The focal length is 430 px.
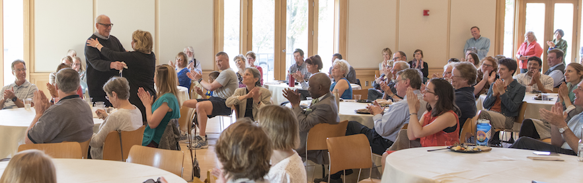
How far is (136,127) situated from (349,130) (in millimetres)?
1942

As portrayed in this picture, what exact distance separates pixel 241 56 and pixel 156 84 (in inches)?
160

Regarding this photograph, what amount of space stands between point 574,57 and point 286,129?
12439 mm

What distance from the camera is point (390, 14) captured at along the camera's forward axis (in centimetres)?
1079

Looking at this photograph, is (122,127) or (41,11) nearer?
(122,127)

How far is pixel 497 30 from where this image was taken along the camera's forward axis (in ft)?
37.3

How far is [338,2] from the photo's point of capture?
10.4 meters

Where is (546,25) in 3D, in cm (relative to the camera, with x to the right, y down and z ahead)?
(680, -176, 1147)

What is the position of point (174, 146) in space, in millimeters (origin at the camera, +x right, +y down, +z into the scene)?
(-1018, 479, 3750)

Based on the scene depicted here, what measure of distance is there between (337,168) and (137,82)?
245 centimetres

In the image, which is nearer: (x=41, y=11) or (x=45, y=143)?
(x=45, y=143)

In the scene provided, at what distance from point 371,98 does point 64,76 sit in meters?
4.84

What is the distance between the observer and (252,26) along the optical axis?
31.8 ft

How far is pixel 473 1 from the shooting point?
11.1 m

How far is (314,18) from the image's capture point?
406 inches

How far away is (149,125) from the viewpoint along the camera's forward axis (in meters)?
3.56

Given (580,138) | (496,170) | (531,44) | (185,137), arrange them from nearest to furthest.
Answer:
(496,170) → (580,138) → (185,137) → (531,44)

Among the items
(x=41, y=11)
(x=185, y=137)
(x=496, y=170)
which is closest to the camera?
(x=496, y=170)

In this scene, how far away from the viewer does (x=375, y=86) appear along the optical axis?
8.25m

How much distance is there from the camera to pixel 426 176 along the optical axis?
81.4 inches

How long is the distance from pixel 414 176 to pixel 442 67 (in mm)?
9823

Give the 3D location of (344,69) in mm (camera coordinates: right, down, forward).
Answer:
(728, -311, 5953)
